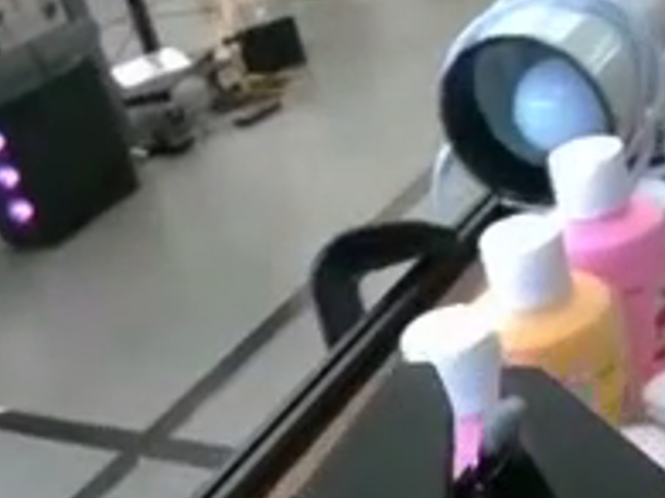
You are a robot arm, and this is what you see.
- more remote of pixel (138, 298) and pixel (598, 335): Pixel (138, 298)
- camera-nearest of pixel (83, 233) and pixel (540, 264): Pixel (540, 264)
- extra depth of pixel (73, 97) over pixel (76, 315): 0.64 m
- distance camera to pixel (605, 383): 0.36 m
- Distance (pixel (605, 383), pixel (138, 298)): 2.86 m
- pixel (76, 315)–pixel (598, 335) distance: 2.93 m
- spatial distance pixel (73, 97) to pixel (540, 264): 3.61 m
